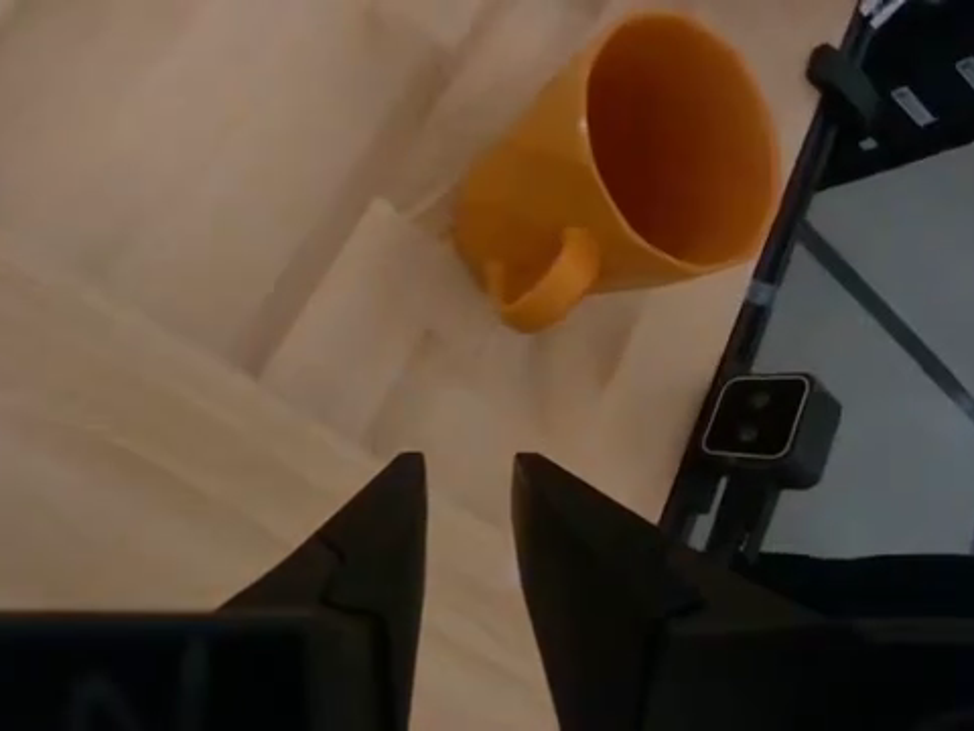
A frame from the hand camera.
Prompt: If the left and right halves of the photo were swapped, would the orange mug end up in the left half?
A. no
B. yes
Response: B. yes

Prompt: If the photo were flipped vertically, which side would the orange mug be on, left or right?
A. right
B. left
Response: A. right

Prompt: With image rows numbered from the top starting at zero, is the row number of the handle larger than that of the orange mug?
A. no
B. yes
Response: B. yes

